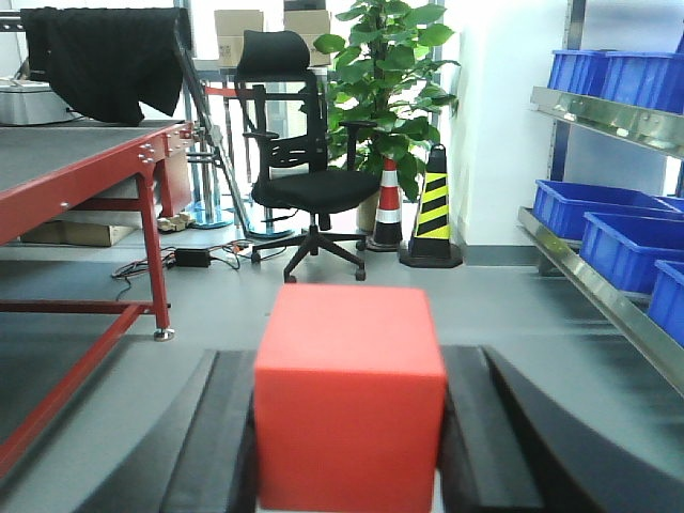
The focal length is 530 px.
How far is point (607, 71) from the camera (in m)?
1.83
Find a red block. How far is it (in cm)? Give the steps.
Pixel: (350, 387)
Edge pixels: (254, 395), (442, 402)
Span in the image = sqrt((442 - 254)^2 + (402 - 395)^2) = 188 px
Actual span ≈ 3.0 cm
Depth = focal length * actual span / span in the image = 530 * 3.0 / 188 = 8.5 cm
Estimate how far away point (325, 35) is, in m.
2.85
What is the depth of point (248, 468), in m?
0.08
